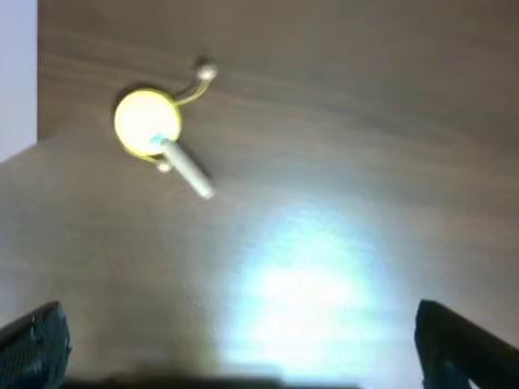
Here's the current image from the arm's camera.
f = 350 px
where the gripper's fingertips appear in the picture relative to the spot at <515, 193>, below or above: below
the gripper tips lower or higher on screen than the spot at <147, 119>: lower
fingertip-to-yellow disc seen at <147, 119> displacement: 2.8 in left, 0.3 in up and 8.2 in forward
